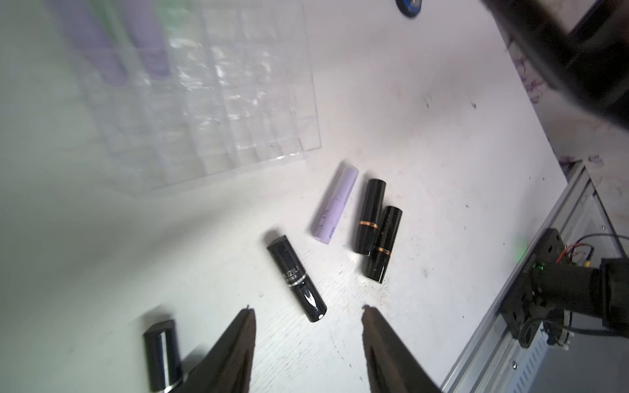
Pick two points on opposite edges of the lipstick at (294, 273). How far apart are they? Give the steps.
Actual size ≈ 7.8 cm
Opposite edges: (275, 240), (320, 319)
Apparent size = √((320 − 275)² + (319 − 240)²) = 91 px
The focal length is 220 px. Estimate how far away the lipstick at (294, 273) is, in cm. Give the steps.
Depth = focal length × actual size / apparent size = 220 × 7.8 / 91 = 18.9 cm
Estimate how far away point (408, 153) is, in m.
0.286
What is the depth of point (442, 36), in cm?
34.2
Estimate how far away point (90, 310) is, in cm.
15.3
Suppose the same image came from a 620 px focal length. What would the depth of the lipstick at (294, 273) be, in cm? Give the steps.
Depth = focal length × actual size / apparent size = 620 × 7.8 / 91 = 53.1 cm
